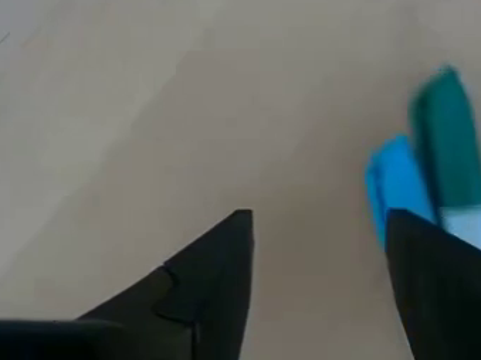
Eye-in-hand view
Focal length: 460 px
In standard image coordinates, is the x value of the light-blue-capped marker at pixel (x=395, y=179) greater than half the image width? Yes.
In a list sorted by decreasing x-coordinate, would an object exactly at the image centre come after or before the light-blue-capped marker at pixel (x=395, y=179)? After.
